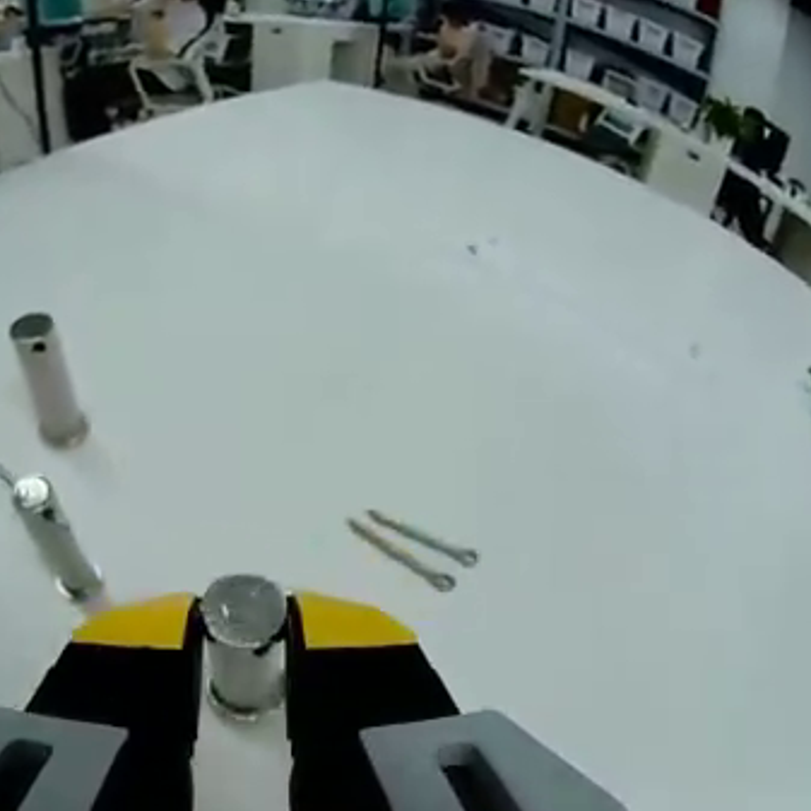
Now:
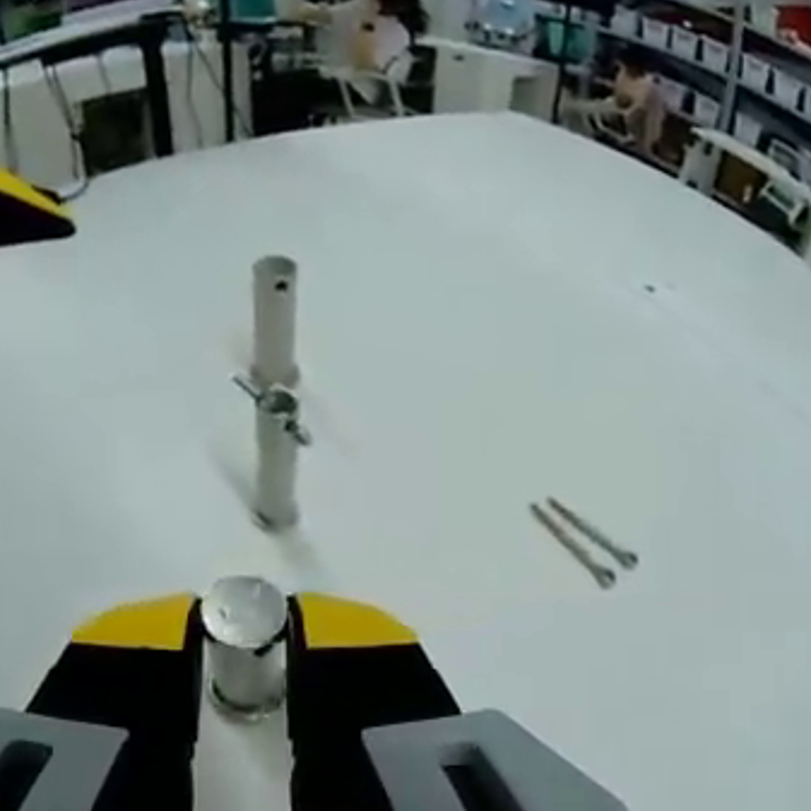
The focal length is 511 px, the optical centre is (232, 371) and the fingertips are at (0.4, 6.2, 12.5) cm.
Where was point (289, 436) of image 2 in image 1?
[53, 524]
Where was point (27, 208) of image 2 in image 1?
out of view
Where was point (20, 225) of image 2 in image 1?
out of view
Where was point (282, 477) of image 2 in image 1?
[69, 553]
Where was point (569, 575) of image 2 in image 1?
[400, 585]
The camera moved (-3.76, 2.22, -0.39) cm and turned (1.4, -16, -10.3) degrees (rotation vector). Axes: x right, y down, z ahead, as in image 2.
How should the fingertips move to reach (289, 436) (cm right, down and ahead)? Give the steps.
In image 1: (53, 524)
Lens distortion: too large to triangulate
Estimated depth ≈ 15.6 cm
Right of the camera = (x - centre x) × depth / focal length = (289 - 232) × 15.6 / 511 = 1.7 cm
Down from the camera = (y - centre y) × depth / focal length = (436 - 371) × 15.6 / 511 = 2.0 cm
Offset = (right, down, depth) - fingertips = (1.7, 2.0, 15.6) - (0.4, 6.2, 12.5) = (1.3, -4.2, 3.1) cm
Between the fingers? no
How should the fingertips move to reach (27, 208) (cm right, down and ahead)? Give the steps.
In image 1: out of view, so can't triangulate
Estimated depth ≈ 16.2 cm
Right of the camera ≈ -7.1 cm
Down from the camera ≈ -5.7 cm
Offset = (right, down, depth) - fingertips = (-7.1, -5.7, 16.2) - (0.4, 6.2, 12.5) = (-7.5, -11.9, 3.7) cm
Between the fingers? no
